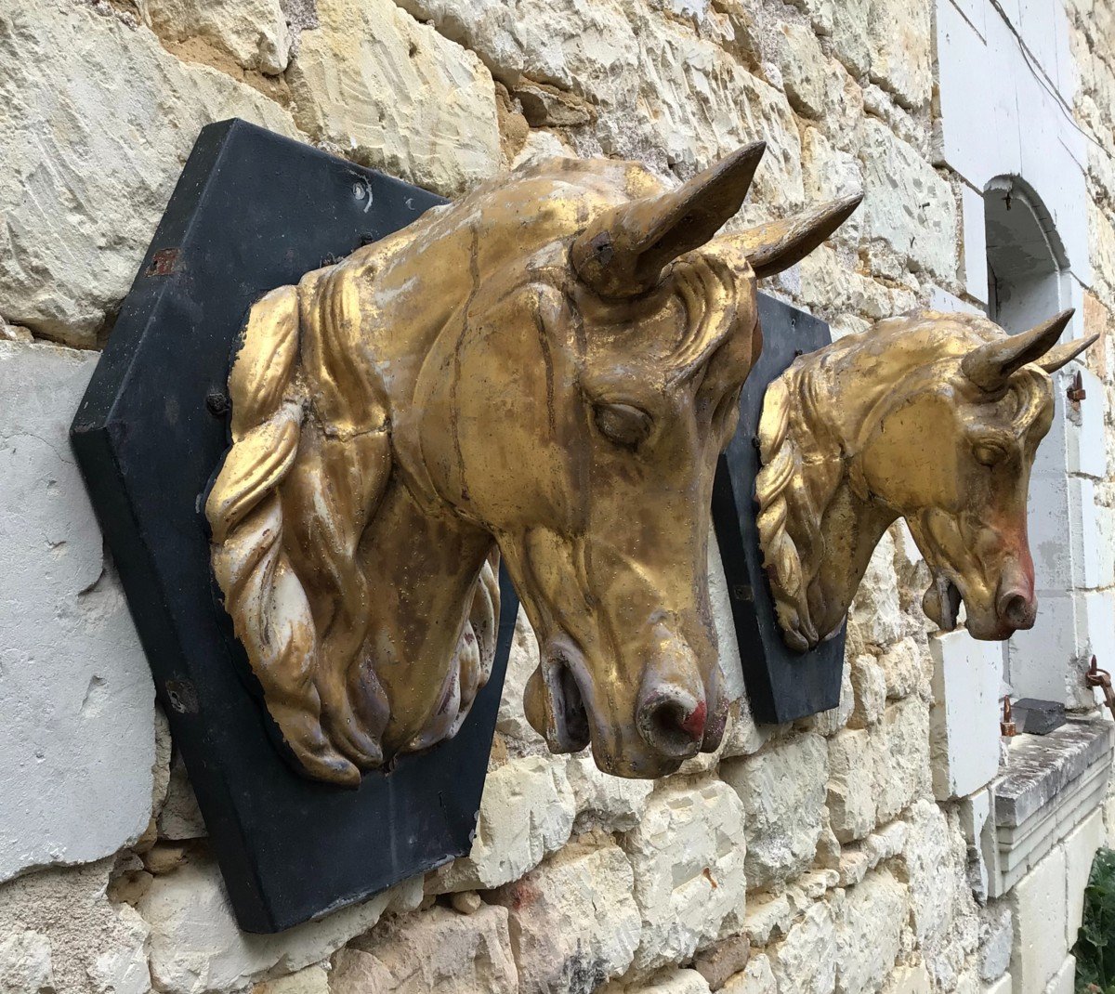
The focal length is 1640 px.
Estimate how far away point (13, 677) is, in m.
1.222
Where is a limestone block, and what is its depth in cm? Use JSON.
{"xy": [686, 869], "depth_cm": 191.8}
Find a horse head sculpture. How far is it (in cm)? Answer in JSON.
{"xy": [496, 451], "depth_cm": 123.6}
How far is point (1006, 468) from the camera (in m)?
1.761
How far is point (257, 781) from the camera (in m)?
1.313
